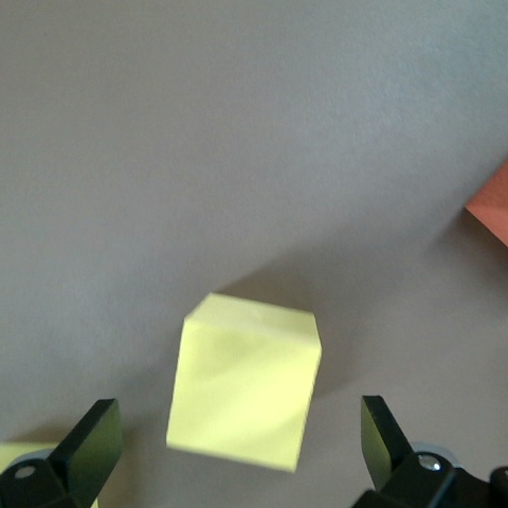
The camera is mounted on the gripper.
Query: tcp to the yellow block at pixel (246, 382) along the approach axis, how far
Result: 0.018 m.
